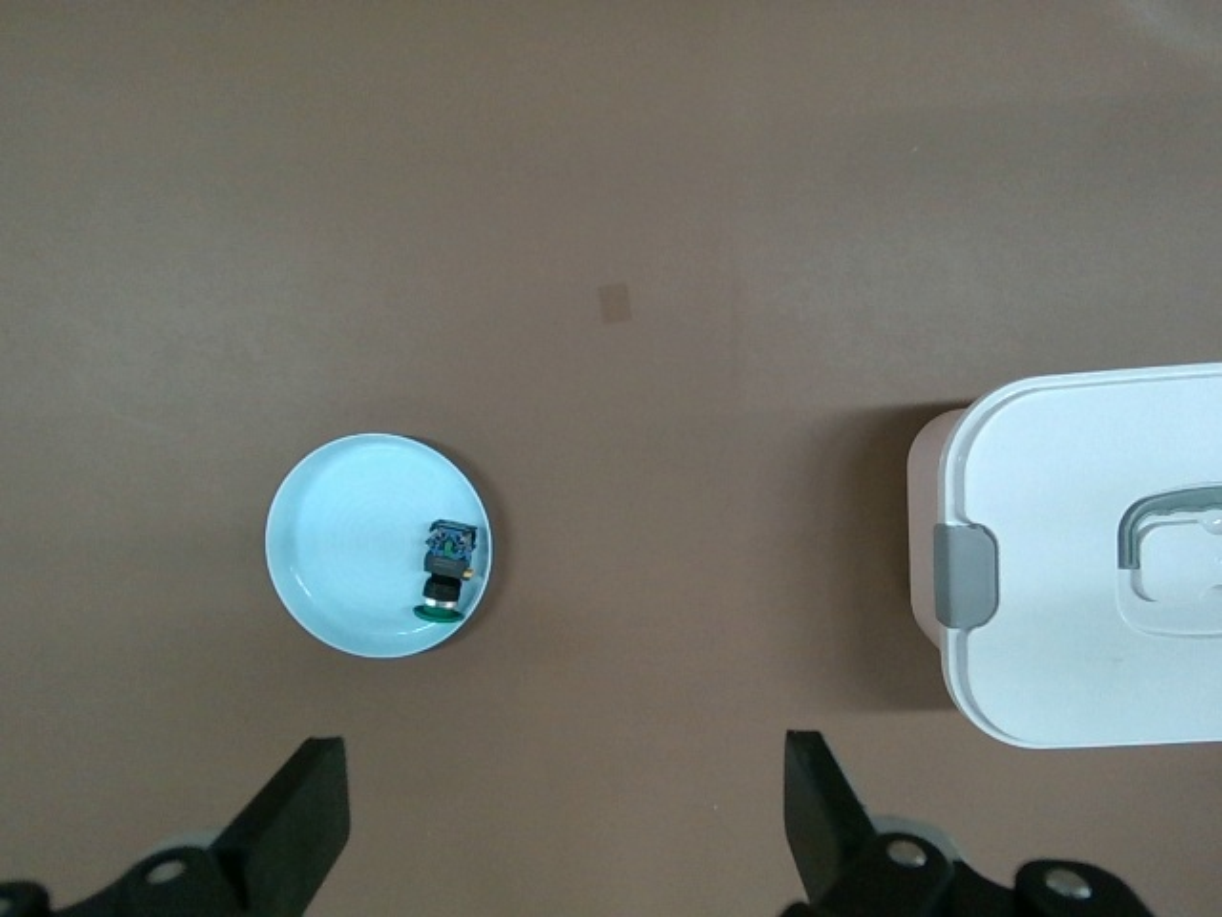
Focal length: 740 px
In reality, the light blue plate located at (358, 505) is 18.4 centimetres wide.
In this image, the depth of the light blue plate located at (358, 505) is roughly 61.0 centimetres.
